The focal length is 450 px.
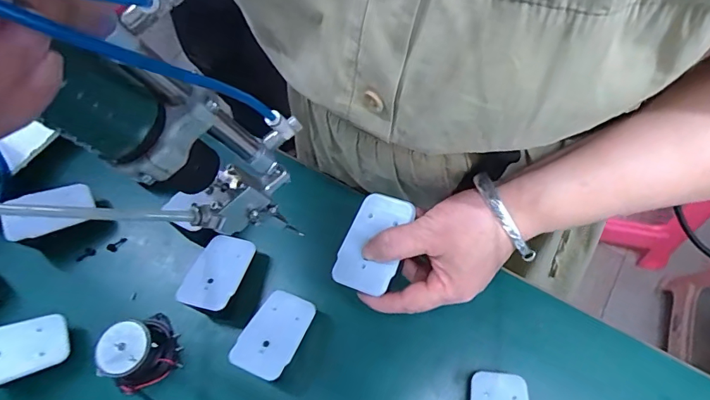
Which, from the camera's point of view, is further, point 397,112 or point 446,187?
point 446,187

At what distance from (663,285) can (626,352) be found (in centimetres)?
86.6

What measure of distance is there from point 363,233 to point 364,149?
0.061 m

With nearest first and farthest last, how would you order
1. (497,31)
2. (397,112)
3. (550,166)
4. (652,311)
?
1. (497,31)
2. (397,112)
3. (550,166)
4. (652,311)

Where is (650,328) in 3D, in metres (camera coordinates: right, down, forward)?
(0.719, 0.312, 1.035)

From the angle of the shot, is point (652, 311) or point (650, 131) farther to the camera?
point (652, 311)

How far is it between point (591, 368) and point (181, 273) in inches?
14.83

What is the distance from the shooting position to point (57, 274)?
453 mm

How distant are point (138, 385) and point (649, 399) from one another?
420mm

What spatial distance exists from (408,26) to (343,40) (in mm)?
40

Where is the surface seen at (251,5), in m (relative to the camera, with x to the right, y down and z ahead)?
(-0.052, -0.100, 0.238)

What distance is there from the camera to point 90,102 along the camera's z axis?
0.611 feet

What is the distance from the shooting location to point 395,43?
8.02 inches

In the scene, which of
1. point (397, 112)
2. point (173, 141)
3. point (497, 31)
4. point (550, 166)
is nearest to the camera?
point (497, 31)

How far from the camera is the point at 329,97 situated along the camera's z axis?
0.823 feet

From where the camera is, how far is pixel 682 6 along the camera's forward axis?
0.486 feet

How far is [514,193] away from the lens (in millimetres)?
266

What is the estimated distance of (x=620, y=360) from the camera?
0.367m

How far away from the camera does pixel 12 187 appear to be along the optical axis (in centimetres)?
46.2

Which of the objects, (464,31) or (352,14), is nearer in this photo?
(464,31)

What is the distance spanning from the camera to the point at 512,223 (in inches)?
10.57

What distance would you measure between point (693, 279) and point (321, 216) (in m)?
0.926

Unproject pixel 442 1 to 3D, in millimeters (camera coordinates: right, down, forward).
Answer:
(35, -79, 179)
